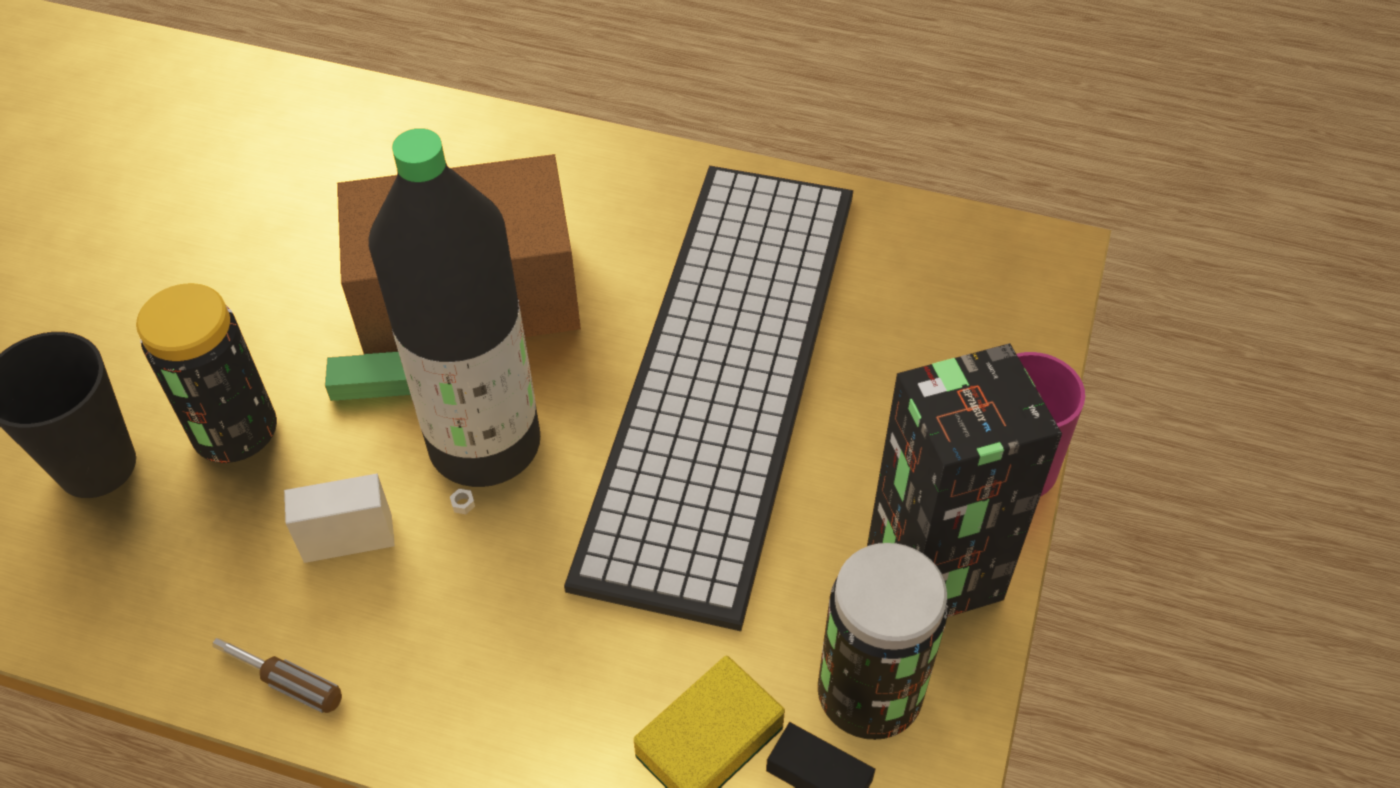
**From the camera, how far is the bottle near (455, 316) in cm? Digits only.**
91.3

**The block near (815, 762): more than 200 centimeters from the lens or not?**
Nope.

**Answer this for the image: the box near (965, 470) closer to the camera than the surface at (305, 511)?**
Yep.

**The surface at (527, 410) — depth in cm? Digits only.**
104.3

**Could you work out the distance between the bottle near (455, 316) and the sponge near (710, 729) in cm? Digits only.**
31.5

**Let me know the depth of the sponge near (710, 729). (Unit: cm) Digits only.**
92.5

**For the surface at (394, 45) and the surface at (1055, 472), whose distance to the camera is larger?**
surface at (394, 45)

